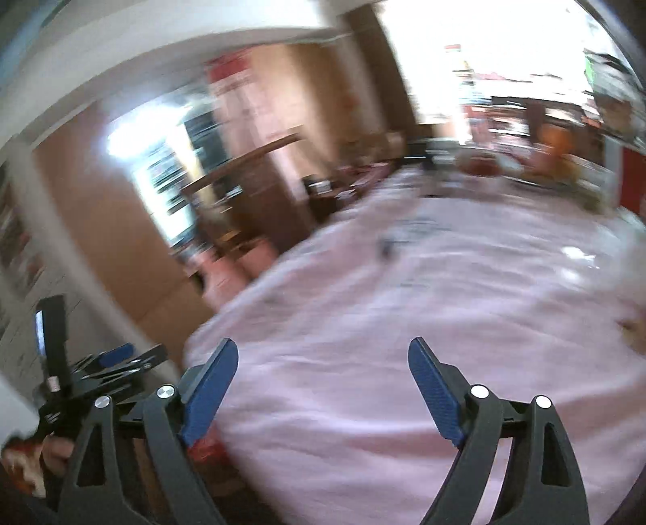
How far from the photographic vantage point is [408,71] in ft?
5.349

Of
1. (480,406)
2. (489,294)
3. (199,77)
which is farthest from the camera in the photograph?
(199,77)

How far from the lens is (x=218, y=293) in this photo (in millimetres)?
2447

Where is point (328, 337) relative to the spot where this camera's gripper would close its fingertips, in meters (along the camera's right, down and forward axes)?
(0.003, 0.032, 0.137)

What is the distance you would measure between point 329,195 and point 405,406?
1.713 meters

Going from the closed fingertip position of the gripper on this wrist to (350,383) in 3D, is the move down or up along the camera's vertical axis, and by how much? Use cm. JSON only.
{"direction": "down", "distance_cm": 6.4}

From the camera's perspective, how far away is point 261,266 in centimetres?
261.8

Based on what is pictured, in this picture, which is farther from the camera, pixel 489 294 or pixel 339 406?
pixel 489 294

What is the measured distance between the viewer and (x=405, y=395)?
18.7 centimetres

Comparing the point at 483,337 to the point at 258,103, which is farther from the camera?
the point at 258,103

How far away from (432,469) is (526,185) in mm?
512

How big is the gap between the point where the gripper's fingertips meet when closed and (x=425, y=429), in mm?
113

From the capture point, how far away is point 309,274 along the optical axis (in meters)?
0.350

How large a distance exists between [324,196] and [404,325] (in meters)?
1.656

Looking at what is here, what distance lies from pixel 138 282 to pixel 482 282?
5.337ft

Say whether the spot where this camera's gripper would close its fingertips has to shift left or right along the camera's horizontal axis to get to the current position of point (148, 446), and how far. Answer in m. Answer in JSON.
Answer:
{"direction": "left", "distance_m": 0.049}

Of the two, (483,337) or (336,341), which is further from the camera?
(336,341)

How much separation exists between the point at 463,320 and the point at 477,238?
0.154m

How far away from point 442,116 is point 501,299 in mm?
2705

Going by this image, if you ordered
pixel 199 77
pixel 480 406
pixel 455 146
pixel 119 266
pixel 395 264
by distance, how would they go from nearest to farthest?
pixel 480 406 → pixel 395 264 → pixel 455 146 → pixel 119 266 → pixel 199 77

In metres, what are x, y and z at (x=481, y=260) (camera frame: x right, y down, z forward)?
(0.201, -0.018, 0.271)

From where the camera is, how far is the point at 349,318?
0.915 ft

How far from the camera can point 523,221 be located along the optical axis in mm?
297

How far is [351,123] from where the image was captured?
7.237 ft

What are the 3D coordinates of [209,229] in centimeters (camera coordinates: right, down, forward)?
(-34.1, -13.6, 67.5)

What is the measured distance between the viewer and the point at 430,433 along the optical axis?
147 mm

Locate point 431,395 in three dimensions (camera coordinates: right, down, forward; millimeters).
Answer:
(43, 48, 85)
